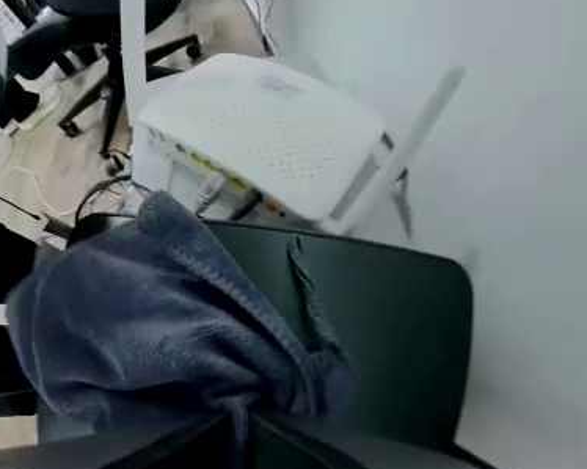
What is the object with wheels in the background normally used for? Sitting at a desk.
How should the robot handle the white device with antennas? It should be moved gently, without bending the antennas or pulling on the attached cables.
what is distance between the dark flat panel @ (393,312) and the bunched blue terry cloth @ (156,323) 122 mm
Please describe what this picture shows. A crumpled blue cloth lies at the gripper in front of a dark panel, with a white router beside a pale wall and an office chair in the background.
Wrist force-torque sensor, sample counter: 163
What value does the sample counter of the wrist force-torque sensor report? 163
